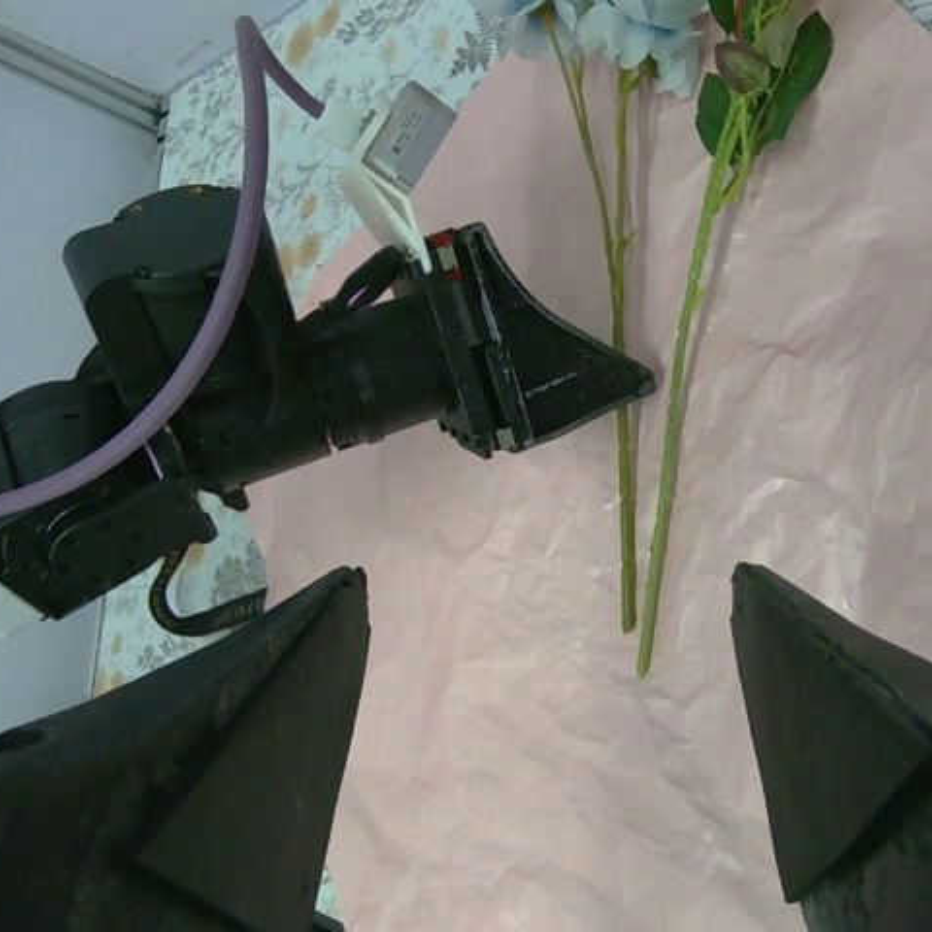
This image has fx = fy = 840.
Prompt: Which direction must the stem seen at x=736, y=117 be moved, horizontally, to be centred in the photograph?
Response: Left.

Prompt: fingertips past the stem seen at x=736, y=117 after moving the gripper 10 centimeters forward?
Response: No.

